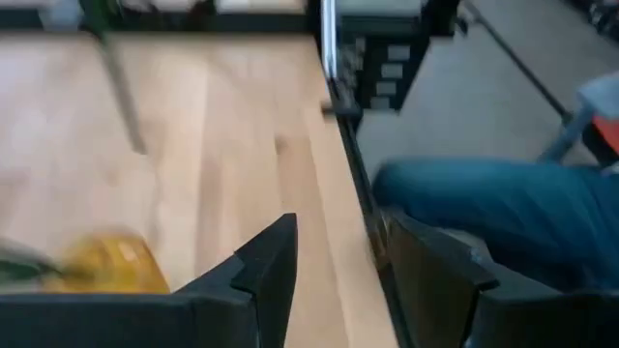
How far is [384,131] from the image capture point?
5.700ft

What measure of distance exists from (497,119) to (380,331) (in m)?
2.009

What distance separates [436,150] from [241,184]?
1.524m

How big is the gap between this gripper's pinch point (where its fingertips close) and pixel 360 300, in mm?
230

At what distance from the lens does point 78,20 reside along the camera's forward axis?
20.17 inches

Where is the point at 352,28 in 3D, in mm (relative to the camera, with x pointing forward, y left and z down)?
(587, -76, -280)

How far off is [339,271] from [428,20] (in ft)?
1.747

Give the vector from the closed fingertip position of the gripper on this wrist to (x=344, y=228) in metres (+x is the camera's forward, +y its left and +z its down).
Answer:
(0.248, -0.027, 0.040)

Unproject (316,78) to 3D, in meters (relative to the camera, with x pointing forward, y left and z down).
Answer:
(0.518, -0.008, -0.163)

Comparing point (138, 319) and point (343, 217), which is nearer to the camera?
point (138, 319)

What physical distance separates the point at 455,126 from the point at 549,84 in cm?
101.4

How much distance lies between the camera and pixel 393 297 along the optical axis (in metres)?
0.314

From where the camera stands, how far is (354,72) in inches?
25.55

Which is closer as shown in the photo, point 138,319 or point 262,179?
point 138,319

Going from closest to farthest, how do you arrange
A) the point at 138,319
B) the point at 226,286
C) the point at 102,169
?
the point at 138,319 → the point at 226,286 → the point at 102,169

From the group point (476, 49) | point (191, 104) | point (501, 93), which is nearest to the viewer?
point (191, 104)

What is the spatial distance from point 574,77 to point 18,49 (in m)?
3.081

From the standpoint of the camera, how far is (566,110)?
2044 mm

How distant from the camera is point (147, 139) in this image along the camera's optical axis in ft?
1.327

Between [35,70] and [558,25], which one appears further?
[558,25]

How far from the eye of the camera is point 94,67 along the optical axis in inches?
18.89

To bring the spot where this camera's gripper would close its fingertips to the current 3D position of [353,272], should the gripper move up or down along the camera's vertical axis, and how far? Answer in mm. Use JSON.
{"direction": "down", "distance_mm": 80}

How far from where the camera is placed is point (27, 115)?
0.408m

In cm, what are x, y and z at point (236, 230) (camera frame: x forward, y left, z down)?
(34.1, 8.2, 5.8)

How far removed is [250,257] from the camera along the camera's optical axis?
2.87 inches

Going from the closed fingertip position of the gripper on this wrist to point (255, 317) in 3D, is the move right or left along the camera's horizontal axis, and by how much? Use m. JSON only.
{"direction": "left", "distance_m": 0.021}

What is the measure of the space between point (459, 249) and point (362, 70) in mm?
621
